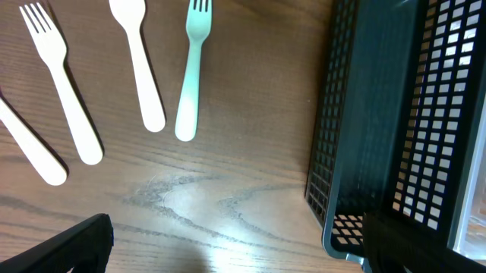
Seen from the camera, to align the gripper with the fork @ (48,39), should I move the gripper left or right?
left
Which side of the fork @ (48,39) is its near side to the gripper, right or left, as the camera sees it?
right
